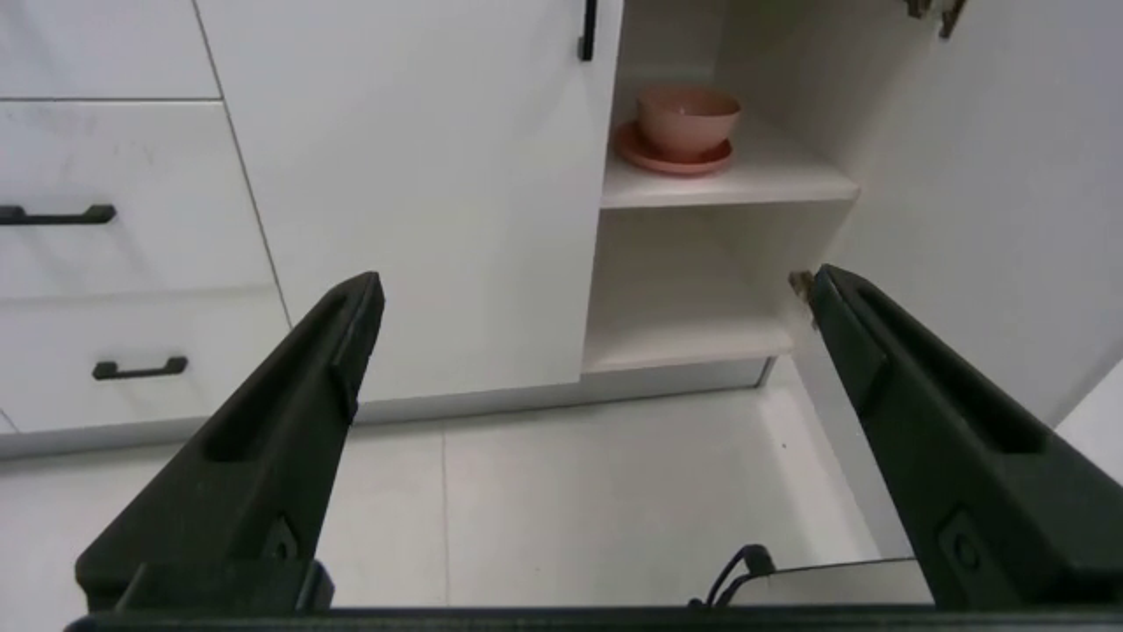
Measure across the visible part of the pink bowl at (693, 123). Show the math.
Actual size ≈ 12.7 cm
Endpoints: (639, 123), (734, 123)
Size in pixels = 734 - 639 = 95 px
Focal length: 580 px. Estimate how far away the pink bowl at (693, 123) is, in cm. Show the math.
Distance from the camera = focal length × actual size / size in pixels = 580 × 12.7 / 95 = 77.5 cm
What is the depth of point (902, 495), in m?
0.10
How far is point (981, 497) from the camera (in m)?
0.08
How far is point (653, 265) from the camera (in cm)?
108.7
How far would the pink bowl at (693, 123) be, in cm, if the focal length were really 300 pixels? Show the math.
Distance from the camera = focal length × actual size / size in pixels = 300 × 12.7 / 95 = 40.1 cm
